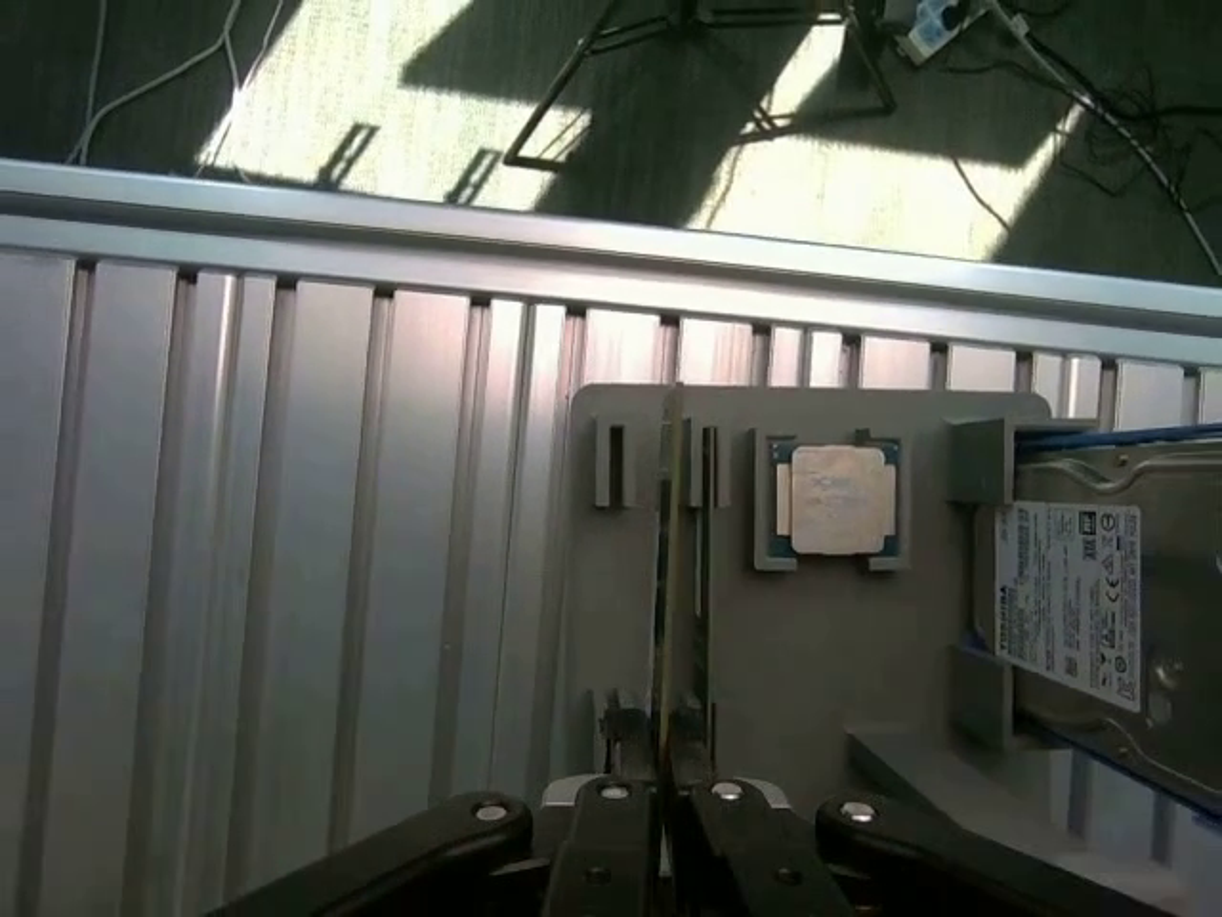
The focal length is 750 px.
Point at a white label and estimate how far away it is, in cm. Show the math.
Location: (1066, 616)
Opposite edges: (1068, 505), (1068, 684)
Apparent size = 684 - 505 = 179 px
Actual size ~ 6.1 cm
Depth = focal length * actual size / apparent size = 750 * 6.1 / 179 = 25.6 cm
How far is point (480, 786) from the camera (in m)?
0.307
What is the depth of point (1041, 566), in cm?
26.7
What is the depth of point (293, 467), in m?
0.306
